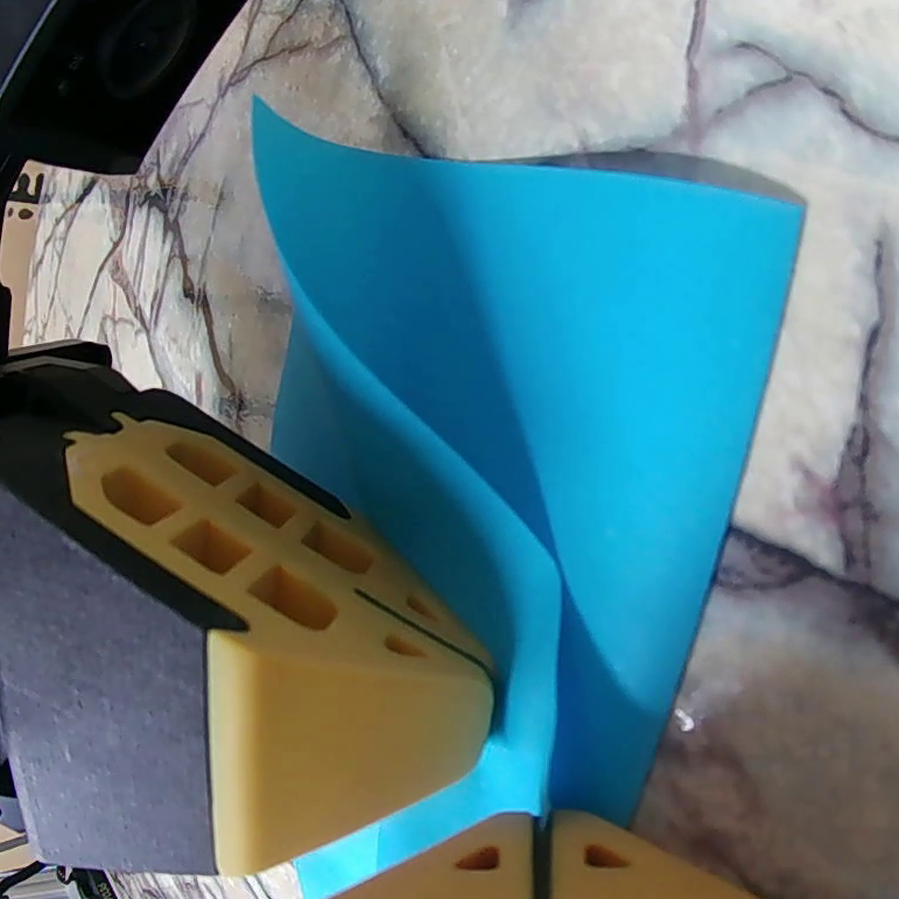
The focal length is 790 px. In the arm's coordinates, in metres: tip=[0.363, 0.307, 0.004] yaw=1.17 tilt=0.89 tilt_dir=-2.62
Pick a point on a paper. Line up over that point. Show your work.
Paper: at (527, 359)
Going straight down, the gripper lands at: (583, 831)
Offset right in the image ≈ -0.006 m
Offset up in the image ≈ 0.060 m
Image right, in the arm's axes = (cos(yaw), sin(yaw)) = (cos(1.17), sin(1.17)) = (0.390, 0.921)
Image up, in the arm's axes = (-sin(yaw), cos(yaw)) = (-0.921, 0.390)
Move = offset right · image right + offset up · image up = -0.006 · (0.390, 0.921) + 0.060 · (-0.921, 0.390) = (-0.058, 0.018) m
Goal = tip + move = (0.363, 0.307) + (-0.058, 0.018) = (0.305, 0.325) m
Length of the move = √((-0.058)² + 0.018²) = 0.061 m
Lined up before the move (within 0.02 m)? 0.061 ≥ 0.02, so no
